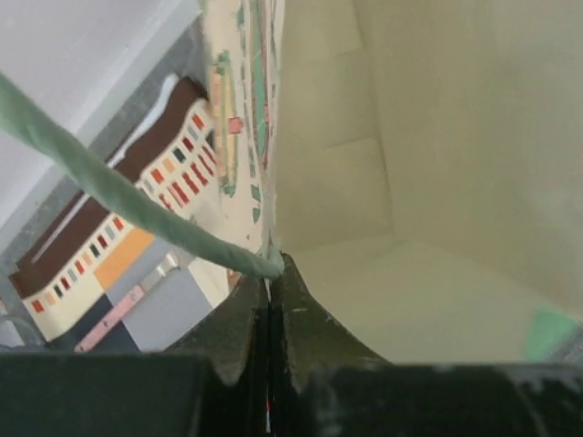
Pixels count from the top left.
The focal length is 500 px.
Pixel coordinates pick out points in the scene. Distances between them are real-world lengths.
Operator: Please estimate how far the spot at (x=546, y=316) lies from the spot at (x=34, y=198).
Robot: about 49.0 cm
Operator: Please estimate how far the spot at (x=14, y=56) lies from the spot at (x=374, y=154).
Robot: about 29.1 cm
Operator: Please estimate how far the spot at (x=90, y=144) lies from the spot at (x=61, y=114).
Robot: about 3.8 cm
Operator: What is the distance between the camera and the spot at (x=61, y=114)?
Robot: about 46.9 cm
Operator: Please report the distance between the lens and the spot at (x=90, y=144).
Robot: about 48.0 cm
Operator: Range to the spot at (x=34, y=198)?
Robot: about 52.4 cm
